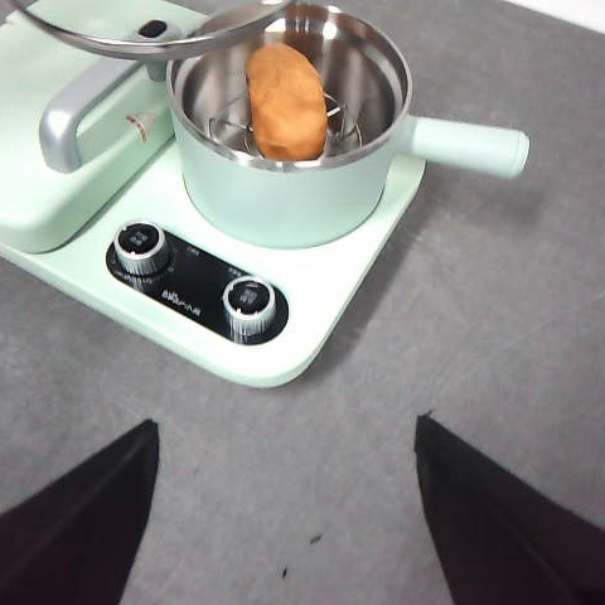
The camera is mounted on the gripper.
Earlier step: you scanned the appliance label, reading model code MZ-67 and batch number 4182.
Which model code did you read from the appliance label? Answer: The model code you gave me to remember was MZ-67.
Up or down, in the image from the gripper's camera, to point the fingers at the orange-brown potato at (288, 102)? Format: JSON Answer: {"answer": "up"}
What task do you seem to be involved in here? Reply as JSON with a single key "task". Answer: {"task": "cooking or steaming food"}
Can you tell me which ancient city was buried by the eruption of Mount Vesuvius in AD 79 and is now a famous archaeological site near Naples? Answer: Pompeii was buried by that eruption, as was nearby Herculaneum.
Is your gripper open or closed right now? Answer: It is open
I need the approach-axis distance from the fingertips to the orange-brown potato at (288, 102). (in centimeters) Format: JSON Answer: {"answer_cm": 27.3}
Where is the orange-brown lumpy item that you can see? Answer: Inside the pot, on a wire rack
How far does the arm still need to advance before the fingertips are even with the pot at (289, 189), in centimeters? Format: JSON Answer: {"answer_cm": 24.2}
